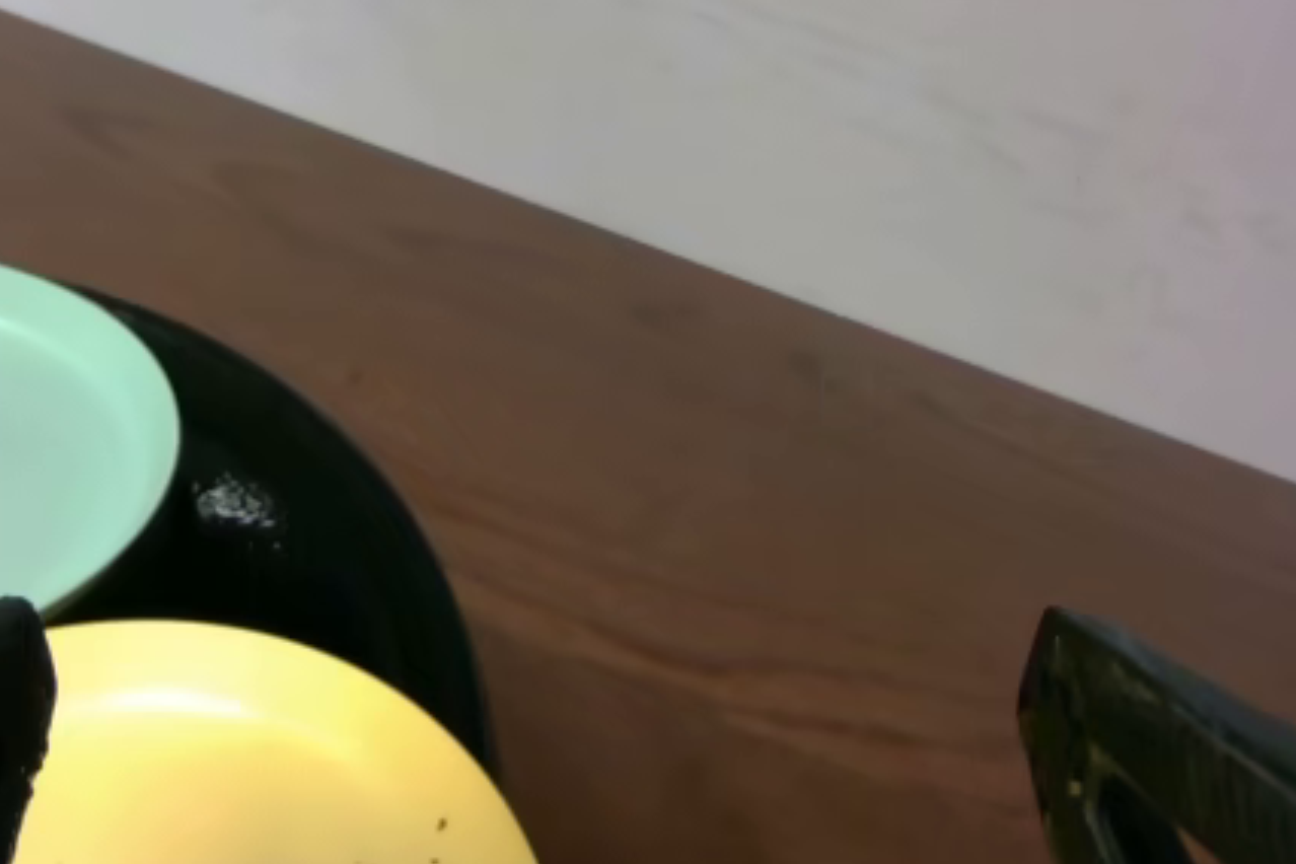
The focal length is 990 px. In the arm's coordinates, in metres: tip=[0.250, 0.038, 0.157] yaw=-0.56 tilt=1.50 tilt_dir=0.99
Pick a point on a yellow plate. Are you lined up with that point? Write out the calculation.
Yellow plate: pixel (263, 762)
Where the gripper would land if lowered straight down: below the picture
Error right in the picture ≈ -0.029 m
Error up in the picture ≈ 0.096 m
Picture right, in the arm's axes = (cos(yaw), sin(yaw)) = (cos(-0.56), sin(-0.56)) = (0.847, -0.531)
Picture up, in the arm's axes = (-sin(yaw), cos(yaw)) = (0.531, 0.847)
Move = error right × picture right + error up × picture up = -0.029 × (0.847, -0.531) + 0.096 × (0.531, 0.847) = (0.026, 0.097) m
Target = tip + move = (0.250, 0.038) + (0.026, 0.097) = (0.276, 0.135) m
Distance to move = √(0.026² + 0.097²) = 0.100 m
Lined up (within 0.02 m)? 0.100 ≥ 0.02, so no
